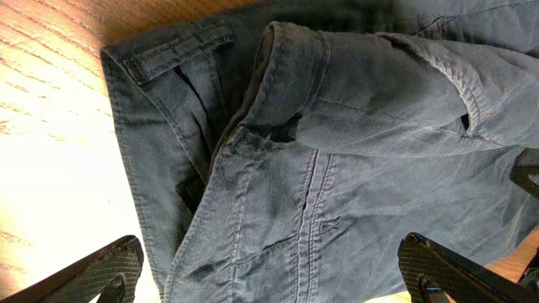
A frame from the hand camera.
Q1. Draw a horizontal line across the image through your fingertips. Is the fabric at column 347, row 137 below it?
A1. no

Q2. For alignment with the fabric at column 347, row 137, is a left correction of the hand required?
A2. no

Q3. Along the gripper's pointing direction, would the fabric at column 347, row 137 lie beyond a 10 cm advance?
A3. no

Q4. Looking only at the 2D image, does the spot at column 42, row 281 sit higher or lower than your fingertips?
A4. lower

